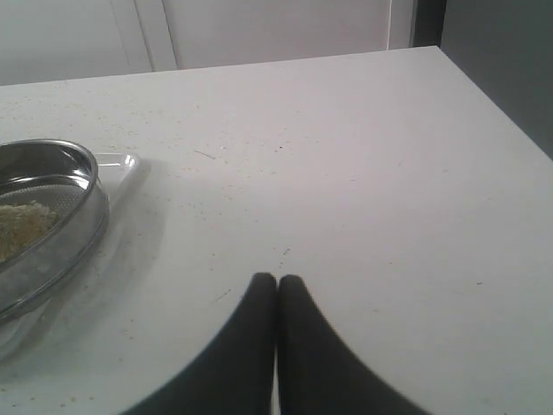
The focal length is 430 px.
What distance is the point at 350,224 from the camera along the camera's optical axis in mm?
372

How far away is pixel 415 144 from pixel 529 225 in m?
0.146

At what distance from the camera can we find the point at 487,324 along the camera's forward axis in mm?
287

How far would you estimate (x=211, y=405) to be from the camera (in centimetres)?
6.2

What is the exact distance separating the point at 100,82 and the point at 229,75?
0.665 feet

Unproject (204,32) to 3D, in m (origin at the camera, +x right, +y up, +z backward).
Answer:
(-0.137, 0.335, -0.825)

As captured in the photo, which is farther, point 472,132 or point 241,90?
point 241,90

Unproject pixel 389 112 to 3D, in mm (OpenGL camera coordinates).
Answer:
(137, 114, -523)

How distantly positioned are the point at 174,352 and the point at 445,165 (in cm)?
30.2

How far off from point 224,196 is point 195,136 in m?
0.132

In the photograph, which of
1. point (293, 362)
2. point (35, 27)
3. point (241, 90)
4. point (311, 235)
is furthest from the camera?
point (35, 27)

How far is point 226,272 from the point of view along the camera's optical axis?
33.9 centimetres

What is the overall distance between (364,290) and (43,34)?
31.86 inches

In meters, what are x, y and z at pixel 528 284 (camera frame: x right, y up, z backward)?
(0.176, -0.054, -0.309)

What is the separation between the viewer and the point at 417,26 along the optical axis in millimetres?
797

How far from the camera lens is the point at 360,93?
1.873ft

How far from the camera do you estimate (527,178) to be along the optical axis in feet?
1.322

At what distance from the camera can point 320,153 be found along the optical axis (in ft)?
1.522

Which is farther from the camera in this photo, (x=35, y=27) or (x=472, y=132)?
(x=35, y=27)

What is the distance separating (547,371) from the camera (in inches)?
10.22

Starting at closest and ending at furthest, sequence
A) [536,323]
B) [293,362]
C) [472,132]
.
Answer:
[293,362] < [536,323] < [472,132]

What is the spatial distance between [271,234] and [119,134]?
0.277 metres

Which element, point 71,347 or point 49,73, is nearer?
point 71,347
